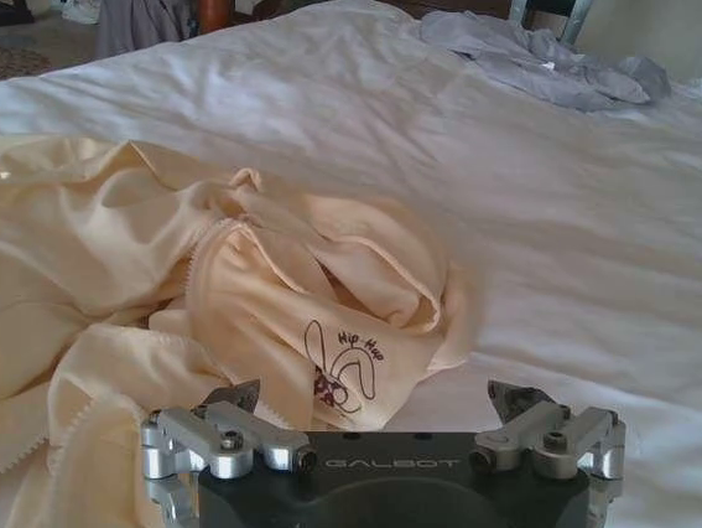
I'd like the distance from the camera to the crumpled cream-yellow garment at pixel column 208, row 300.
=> About 11.7 inches
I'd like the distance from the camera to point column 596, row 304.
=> About 16.4 inches
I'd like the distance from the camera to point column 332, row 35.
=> About 44.6 inches
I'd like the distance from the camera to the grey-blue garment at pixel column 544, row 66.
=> About 39.4 inches
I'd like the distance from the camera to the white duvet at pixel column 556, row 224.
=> About 21.1 inches
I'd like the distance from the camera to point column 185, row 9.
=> About 100.8 inches
